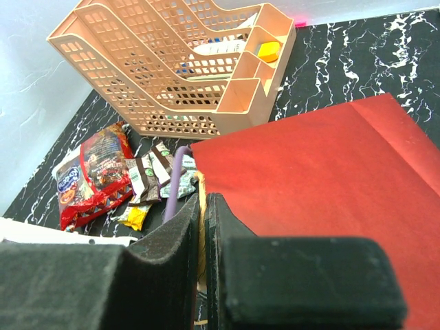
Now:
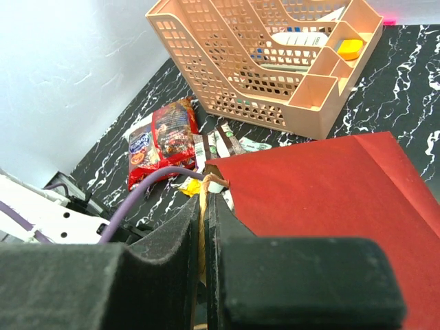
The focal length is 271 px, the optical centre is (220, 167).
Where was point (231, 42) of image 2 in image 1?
[149, 58]
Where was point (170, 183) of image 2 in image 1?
[109, 217]
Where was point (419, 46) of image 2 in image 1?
[329, 42]
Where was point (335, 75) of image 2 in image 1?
[258, 76]
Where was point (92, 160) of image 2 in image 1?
[19, 208]
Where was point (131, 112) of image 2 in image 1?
[60, 148]
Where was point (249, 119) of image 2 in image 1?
[184, 135]
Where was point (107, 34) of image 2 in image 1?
[18, 68]
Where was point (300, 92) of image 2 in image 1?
[226, 98]
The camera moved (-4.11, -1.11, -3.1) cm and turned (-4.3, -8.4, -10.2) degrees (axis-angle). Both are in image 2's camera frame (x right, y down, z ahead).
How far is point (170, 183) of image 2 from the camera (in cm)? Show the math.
In image 1: (109, 217)
Lens distortion: small
With the camera's turn undone = (109, 217) rotated by (4.3, 8.4, 10.2) degrees = (149, 179)
Shift in x = 149 − 170 = -21 px
Pixels from centre = 149 − 220 = -71 px
Depth = (focal length × move right − pixels from centre × move ahead) / shift = (271 × (-4.11) − (-71) × (-3.1)) / (-21) = (-1113.81 − 220.1) / (-21) = -1333.91 / (-21) = 63.5 cm
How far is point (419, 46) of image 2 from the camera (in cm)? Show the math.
In image 1: (329, 42)
Lens distortion: small
With the camera's turn undone = (329, 42) rotated by (4.3, 8.4, 10.2) degrees = (409, 33)
Shift in y = 33 − 46 = -13 px
Pixels from centre = 33 − 167 = -134 px
Depth = (focal length × move down − pixels from centre × move ahead) / shift = (271 × (-1.11) − (-134) × (-3.1)) / (-13) = (-300.81 − 415.4) / (-13) = -716.21 / (-13) = 55.1 cm
